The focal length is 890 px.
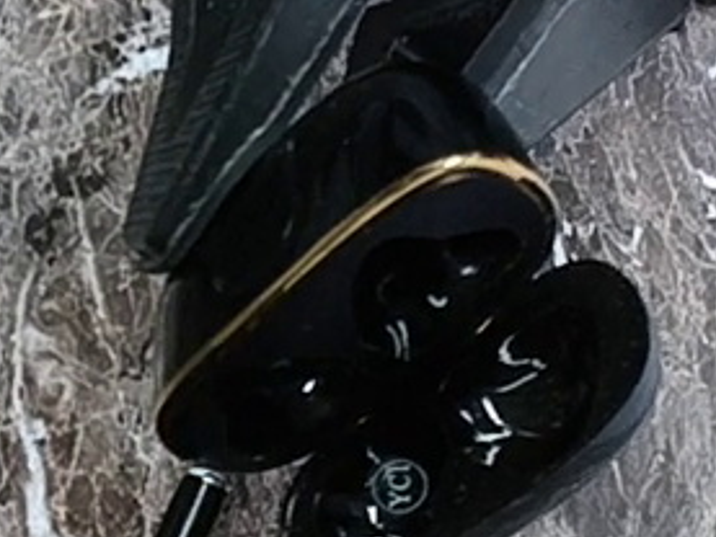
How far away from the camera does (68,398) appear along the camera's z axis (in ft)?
0.637

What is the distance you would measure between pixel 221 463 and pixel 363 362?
0.022m

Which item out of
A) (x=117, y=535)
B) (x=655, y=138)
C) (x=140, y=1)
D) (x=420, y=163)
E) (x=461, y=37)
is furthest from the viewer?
(x=655, y=138)

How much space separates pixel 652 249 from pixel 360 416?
0.225 meters

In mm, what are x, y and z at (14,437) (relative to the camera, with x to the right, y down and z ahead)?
(-75, 39, 185)

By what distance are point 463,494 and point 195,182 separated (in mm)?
48

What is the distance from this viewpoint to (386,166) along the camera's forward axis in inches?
3.45

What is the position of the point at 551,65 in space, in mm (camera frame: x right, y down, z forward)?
(27, -27, 117)

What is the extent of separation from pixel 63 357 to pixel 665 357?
19.6 cm

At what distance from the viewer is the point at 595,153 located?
303 mm

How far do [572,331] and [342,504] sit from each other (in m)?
0.034

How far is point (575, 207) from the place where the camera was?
0.290 m

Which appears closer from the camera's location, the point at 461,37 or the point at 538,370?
the point at 538,370

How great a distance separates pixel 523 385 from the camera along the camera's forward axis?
9.6cm

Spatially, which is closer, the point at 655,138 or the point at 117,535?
the point at 117,535

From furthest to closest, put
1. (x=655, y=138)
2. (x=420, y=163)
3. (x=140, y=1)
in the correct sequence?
(x=655, y=138) → (x=140, y=1) → (x=420, y=163)

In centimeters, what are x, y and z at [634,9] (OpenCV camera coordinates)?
(4.1, -3.5, 12.0)

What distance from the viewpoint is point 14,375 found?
18.9cm

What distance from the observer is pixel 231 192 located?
0.346ft

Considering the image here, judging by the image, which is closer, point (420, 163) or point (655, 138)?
point (420, 163)

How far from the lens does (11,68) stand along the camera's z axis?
209 millimetres

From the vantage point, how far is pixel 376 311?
0.095 meters
